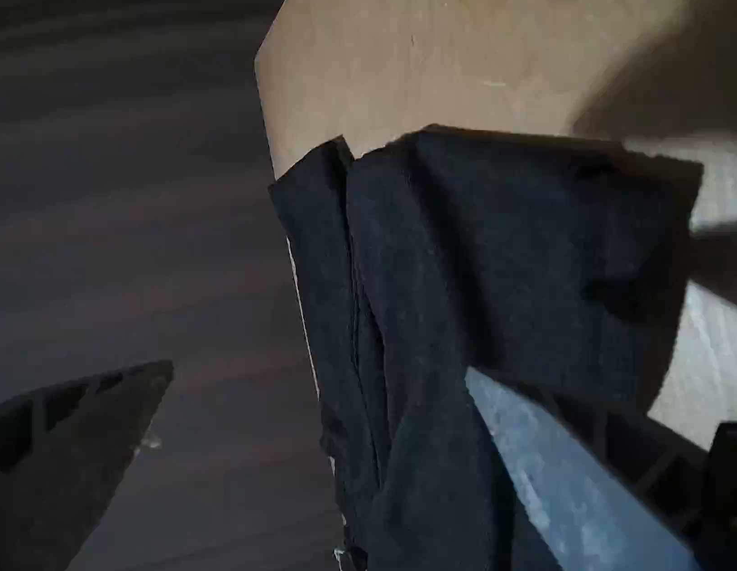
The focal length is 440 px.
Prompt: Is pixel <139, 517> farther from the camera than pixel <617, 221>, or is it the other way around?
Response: pixel <139, 517>

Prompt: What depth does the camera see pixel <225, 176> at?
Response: 1042 millimetres

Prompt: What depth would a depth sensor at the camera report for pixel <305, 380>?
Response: 1221 millimetres

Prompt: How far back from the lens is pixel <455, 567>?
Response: 283 millimetres

